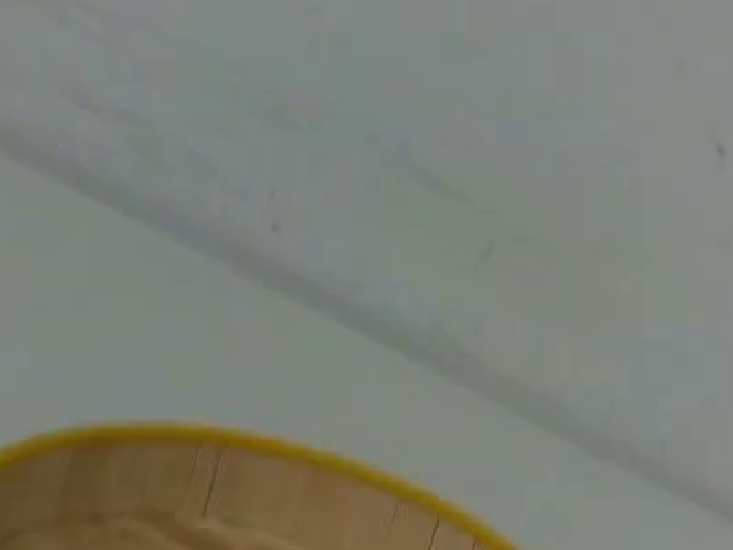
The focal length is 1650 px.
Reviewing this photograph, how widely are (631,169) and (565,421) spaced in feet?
0.49

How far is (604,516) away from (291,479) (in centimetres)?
24.5

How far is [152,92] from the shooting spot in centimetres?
109.8

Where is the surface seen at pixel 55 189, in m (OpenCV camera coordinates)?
(-0.207, -0.057, 1.112)

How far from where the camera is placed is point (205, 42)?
106.5 cm

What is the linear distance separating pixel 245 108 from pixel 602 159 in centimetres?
25.3

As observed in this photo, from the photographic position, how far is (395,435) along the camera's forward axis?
857 mm

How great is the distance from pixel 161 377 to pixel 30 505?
0.25m

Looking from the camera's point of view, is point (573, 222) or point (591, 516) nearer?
point (591, 516)

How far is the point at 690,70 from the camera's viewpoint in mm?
875

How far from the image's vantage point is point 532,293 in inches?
37.21

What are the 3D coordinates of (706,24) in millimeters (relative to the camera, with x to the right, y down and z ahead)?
(176, -129, 867)

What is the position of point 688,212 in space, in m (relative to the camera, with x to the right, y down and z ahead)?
(0.171, -0.033, 0.884)

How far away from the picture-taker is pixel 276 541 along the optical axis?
64.5 centimetres

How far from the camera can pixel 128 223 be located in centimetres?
108.6

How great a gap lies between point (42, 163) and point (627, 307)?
1.497 feet

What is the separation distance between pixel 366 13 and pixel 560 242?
0.18m

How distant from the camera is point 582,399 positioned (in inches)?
36.75

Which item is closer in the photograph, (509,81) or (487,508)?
(487,508)

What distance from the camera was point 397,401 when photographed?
2.985 ft

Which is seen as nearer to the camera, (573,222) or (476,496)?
(476,496)
